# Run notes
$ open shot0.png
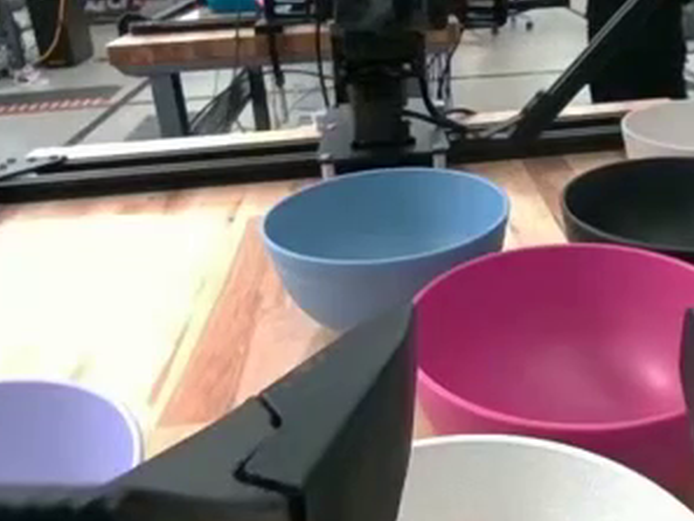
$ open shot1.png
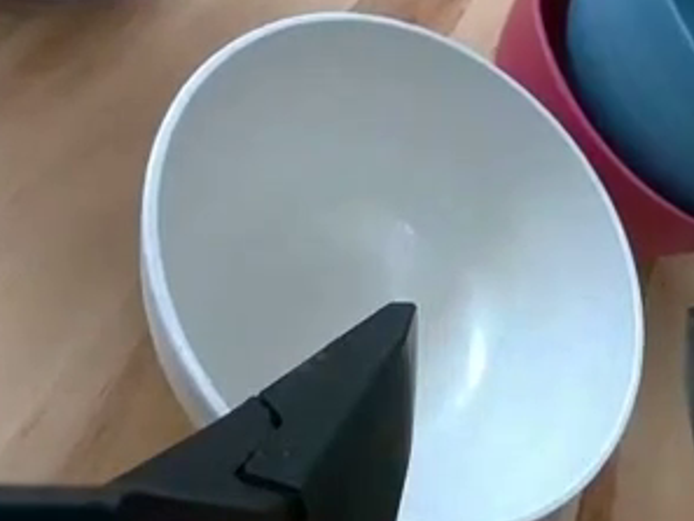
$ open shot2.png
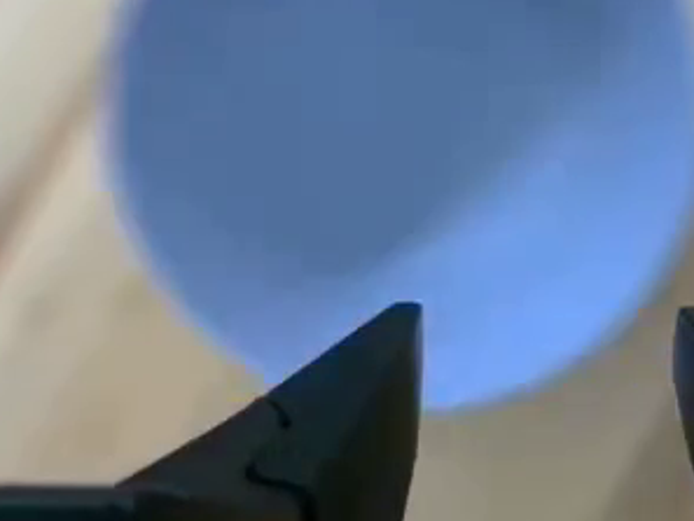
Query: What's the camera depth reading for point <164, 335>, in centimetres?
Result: 28.9cm.
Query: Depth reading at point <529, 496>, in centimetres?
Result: 26.1cm.
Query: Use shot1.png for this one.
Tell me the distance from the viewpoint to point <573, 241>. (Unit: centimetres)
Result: 24.4cm.
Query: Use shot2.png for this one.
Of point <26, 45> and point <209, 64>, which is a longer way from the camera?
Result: Point <26, 45>.
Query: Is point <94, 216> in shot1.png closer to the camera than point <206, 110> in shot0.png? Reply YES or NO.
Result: YES.
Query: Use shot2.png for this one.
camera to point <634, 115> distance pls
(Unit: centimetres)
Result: 20.1cm.
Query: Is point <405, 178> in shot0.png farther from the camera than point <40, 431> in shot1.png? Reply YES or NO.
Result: YES.
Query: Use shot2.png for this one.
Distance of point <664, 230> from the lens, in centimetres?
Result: 17.9cm.
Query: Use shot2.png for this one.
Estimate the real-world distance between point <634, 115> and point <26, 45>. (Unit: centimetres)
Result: 21.7cm.
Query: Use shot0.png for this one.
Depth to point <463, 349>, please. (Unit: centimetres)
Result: 37.5cm.
